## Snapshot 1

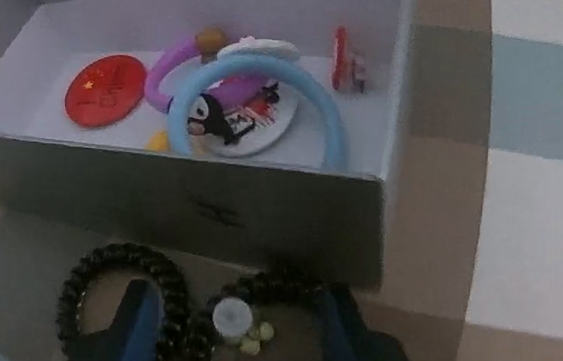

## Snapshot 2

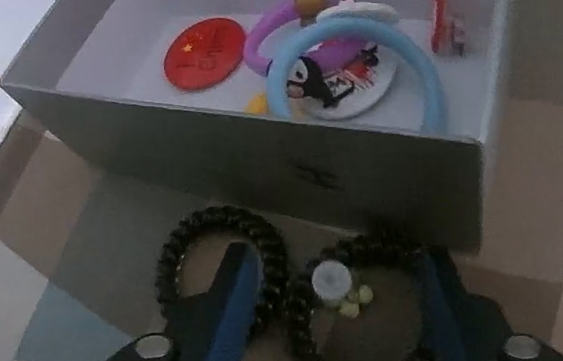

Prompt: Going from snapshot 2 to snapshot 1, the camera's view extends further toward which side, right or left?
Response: right

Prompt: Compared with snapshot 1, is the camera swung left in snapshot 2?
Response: yes

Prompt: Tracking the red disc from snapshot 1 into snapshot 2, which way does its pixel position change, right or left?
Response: right

